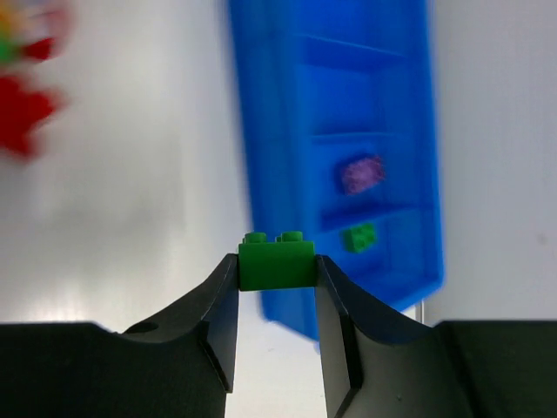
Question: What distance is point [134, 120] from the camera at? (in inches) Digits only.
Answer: 10.2

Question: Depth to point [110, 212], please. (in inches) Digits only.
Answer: 9.8

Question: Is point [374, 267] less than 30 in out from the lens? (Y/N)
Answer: Y.

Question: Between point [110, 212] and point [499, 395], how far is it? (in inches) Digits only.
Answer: 10.4

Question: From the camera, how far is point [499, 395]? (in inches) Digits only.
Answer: 1.2

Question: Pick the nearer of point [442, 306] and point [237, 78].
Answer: point [237, 78]

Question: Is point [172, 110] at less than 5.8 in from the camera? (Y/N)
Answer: N.

